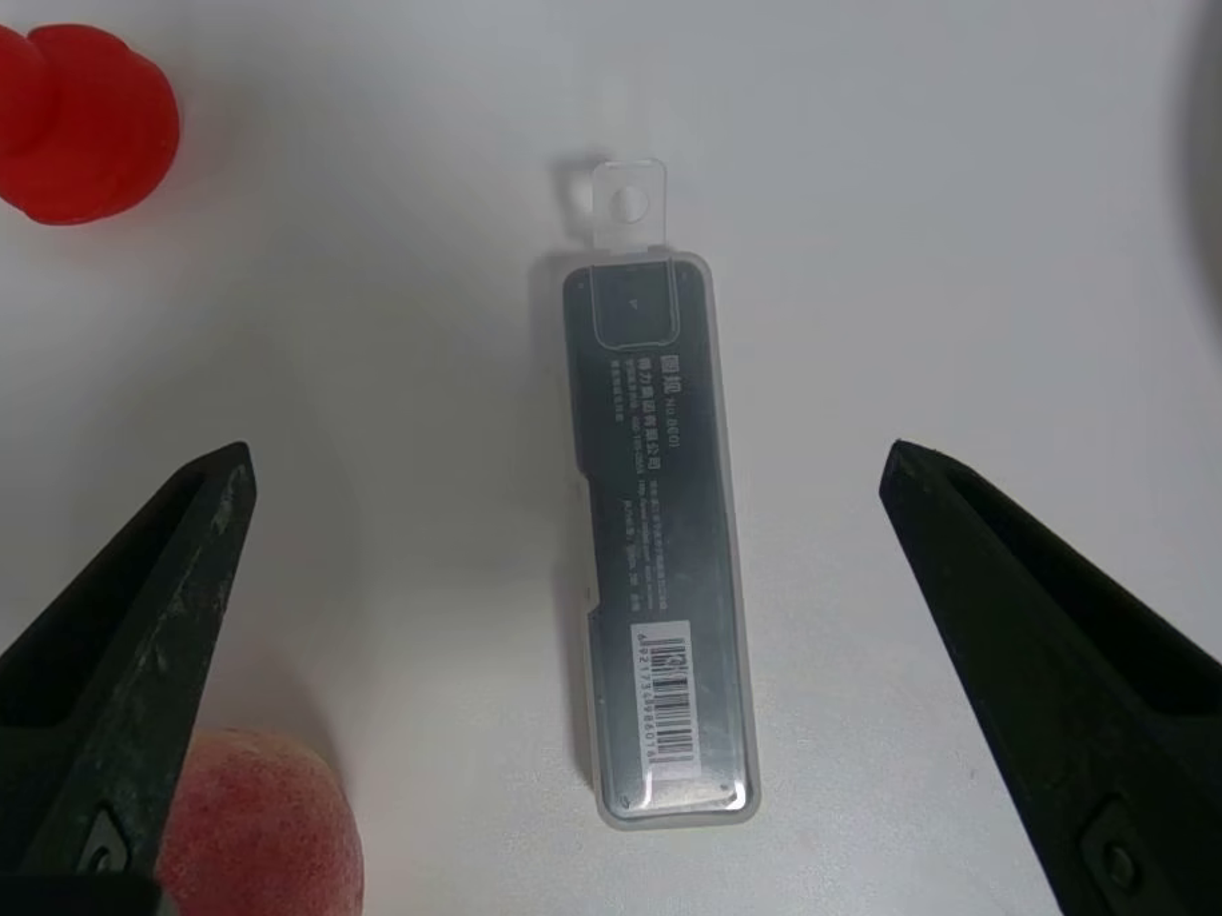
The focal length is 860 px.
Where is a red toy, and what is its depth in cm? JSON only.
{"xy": [44, 120], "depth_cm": 19.1}
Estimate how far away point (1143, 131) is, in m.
0.213
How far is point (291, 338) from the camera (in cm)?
21.9
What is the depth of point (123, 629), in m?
0.083
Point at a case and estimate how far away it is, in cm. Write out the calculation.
Location: (659, 536)
Opposite edges: (625, 159), (680, 826)
Size in pixels = √((680 − 625)² + (826 − 159)²) = 669 px
Real size ≈ 15.9 cm
Depth = focal length × real size ÷ size in pixels = 860 × 15.9 ÷ 669 = 20.4 cm
